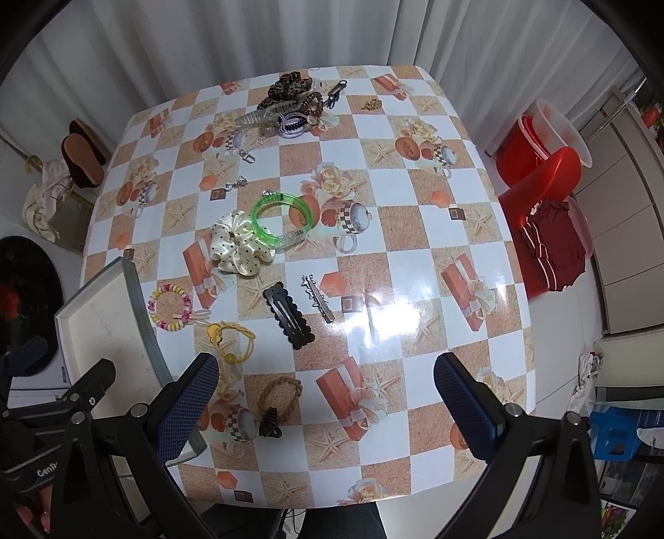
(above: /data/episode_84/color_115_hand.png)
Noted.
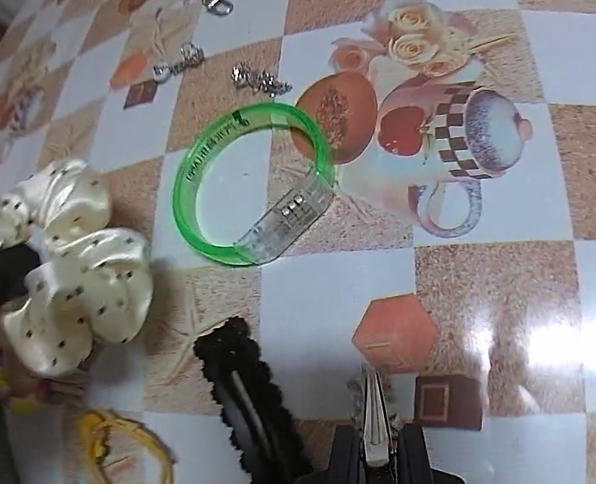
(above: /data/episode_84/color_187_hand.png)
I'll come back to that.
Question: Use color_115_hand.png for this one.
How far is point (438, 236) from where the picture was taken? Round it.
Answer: 13 inches

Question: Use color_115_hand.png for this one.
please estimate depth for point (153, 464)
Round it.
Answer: 2 inches

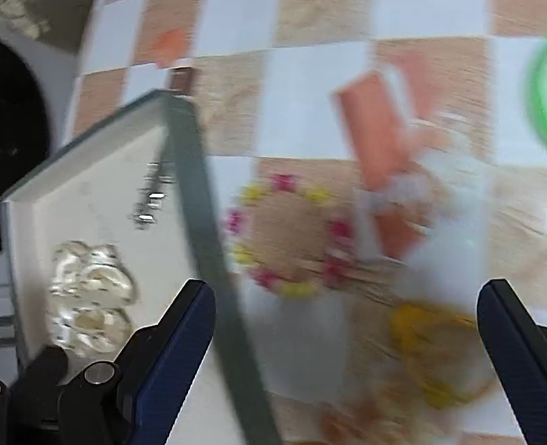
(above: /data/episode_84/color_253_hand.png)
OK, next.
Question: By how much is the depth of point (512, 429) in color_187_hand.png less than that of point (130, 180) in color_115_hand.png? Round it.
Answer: 8 inches

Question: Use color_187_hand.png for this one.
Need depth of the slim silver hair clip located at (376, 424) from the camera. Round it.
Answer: 5 inches

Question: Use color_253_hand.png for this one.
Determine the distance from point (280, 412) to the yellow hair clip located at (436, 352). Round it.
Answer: 4 inches

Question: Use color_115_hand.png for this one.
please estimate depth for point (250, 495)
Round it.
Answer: 9 inches

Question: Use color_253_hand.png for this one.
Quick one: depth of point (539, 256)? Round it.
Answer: 6 inches

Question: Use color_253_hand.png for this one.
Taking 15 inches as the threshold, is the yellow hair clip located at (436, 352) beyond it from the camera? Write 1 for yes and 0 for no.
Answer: 0

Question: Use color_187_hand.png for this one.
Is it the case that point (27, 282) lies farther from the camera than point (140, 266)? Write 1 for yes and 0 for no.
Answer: 0

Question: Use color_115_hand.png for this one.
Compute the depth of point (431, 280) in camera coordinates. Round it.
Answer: 12 inches

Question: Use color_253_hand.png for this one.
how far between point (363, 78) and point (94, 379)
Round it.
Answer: 7 inches

